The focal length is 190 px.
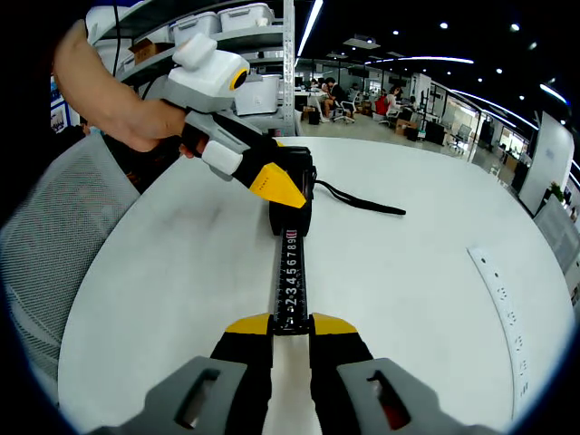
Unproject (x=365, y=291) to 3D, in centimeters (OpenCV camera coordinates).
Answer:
(6.8, 6.3, 16.4)

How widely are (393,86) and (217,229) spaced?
6245 millimetres

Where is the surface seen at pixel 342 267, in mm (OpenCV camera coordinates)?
(49, 44, 186)

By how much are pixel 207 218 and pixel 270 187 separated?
0.123 metres

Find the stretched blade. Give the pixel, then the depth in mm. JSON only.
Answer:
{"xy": [290, 273], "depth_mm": 149}

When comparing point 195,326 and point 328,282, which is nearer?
point 195,326

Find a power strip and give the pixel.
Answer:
(503,309)

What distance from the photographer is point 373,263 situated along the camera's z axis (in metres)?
0.188

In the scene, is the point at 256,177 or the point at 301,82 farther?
the point at 301,82

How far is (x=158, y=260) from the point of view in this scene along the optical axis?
0.186m

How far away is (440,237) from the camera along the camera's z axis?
0.213 meters

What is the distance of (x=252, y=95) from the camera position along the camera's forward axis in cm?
95.0

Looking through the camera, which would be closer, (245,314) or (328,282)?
(245,314)

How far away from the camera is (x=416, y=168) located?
39.0 centimetres

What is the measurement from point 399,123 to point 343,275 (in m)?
4.752

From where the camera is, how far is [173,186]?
0.320 meters

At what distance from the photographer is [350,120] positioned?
3725mm

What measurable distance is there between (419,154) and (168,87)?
63.7 cm

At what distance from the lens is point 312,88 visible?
3480 millimetres
